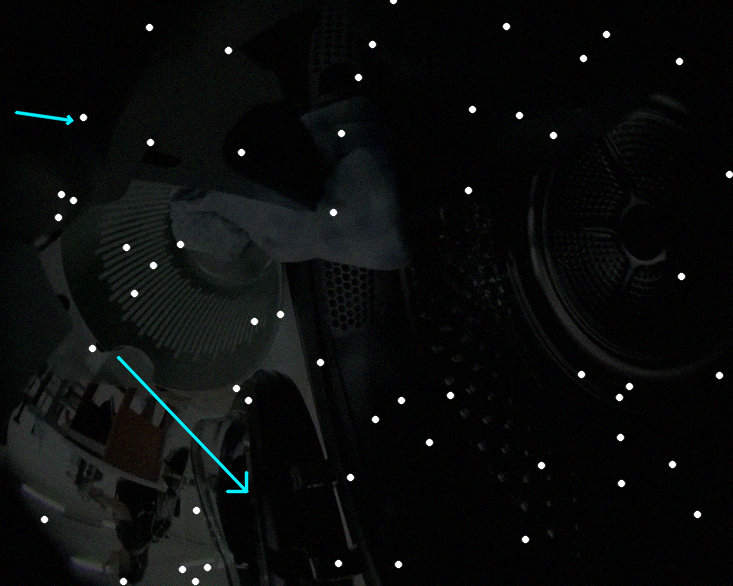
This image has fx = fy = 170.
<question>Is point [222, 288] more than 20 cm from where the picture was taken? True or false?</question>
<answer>true</answer>
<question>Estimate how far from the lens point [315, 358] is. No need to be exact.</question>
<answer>12 cm</answer>
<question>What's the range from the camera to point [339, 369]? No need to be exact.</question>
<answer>12 cm</answer>
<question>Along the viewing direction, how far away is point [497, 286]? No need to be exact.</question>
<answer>31 cm</answer>
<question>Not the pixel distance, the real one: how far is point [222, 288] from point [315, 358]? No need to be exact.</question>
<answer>41 cm</answer>
